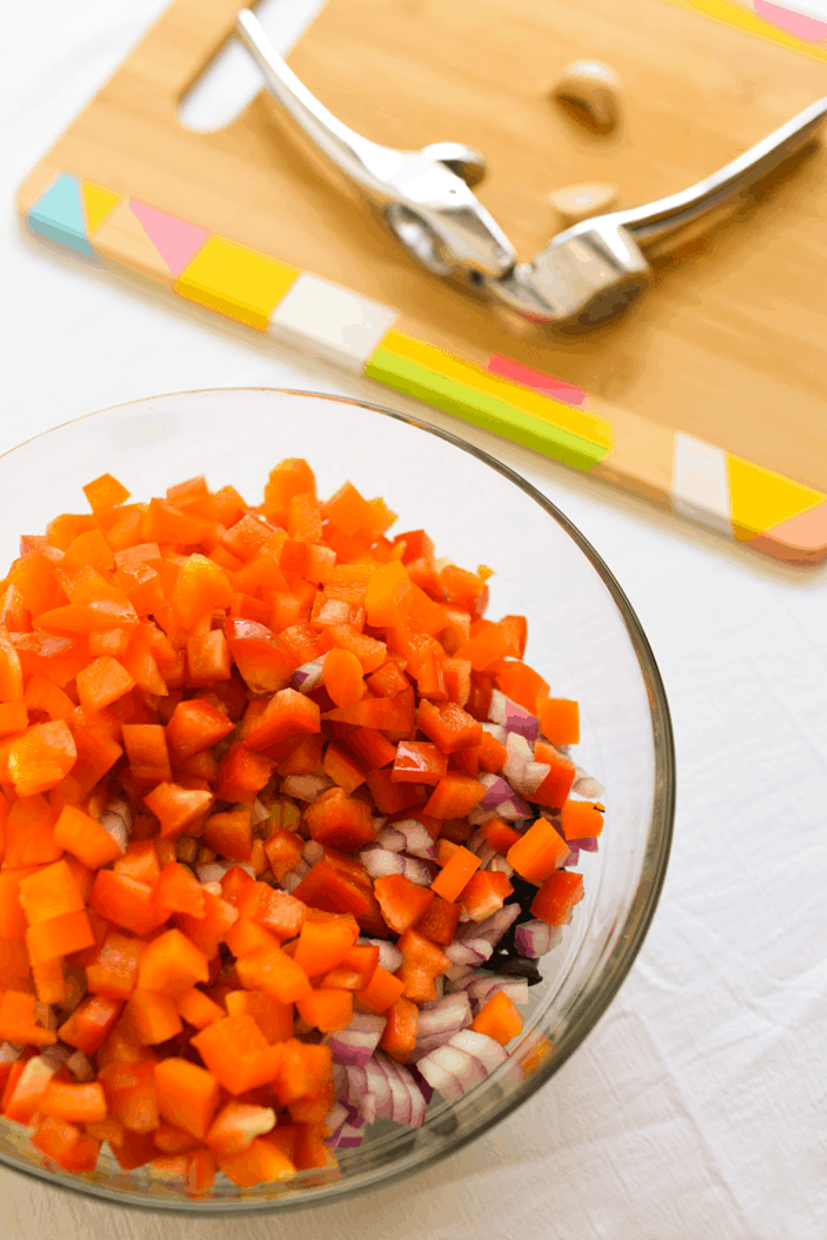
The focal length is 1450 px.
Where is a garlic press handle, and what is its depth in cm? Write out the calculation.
Position in the image: (396, 177)
Edges: (236, 28), (506, 270)
Size in pixels = √((506 − 236)² + (270 − 28)²) = 363 px
True size ≈ 11.6 cm
Distance from the camera = focal length × true size / size in pixels = 1450 × 11.6 / 363 = 46.3 cm
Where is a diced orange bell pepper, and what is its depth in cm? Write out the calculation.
Position in the image: (237, 1053)
Edges: (201, 1029), (273, 1076)
Size in pixels = √((273 − 201)² + (1076 − 1029)²) = 86 px
True size ≈ 1.9 cm
Distance from the camera = focal length × true size / size in pixels = 1450 × 1.9 / 86 = 32.0 cm
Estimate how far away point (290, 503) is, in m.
0.376
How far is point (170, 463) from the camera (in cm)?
41.3
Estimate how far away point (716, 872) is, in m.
0.408
